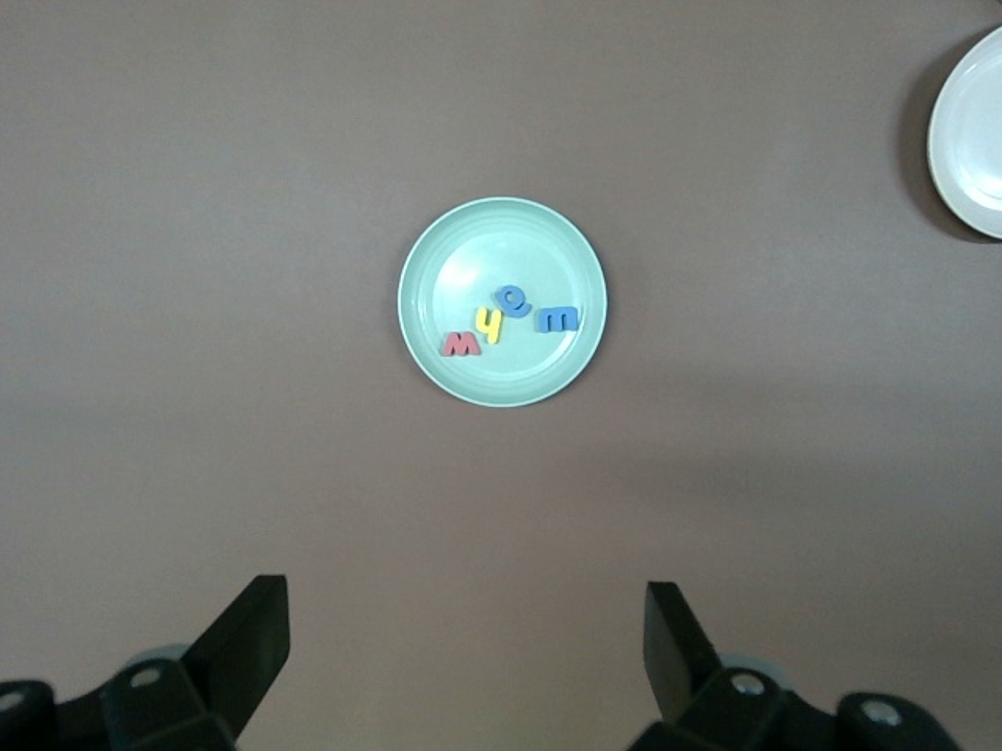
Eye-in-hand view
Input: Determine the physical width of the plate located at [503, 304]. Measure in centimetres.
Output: around 20.0 cm
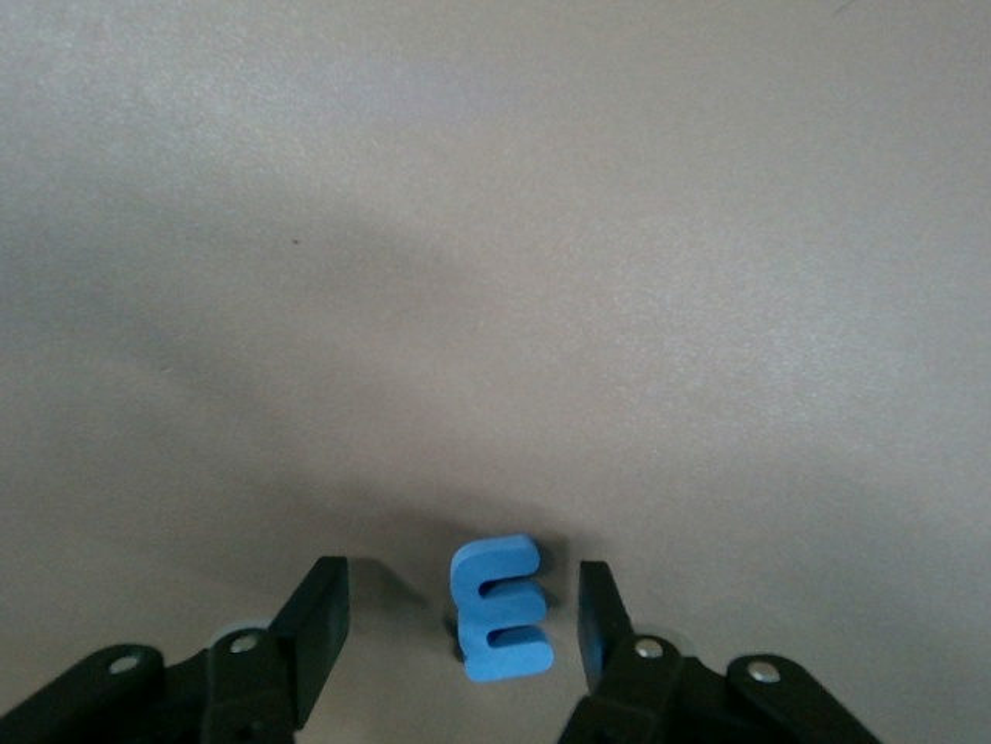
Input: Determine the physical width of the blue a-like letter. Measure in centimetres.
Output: around 2.3 cm
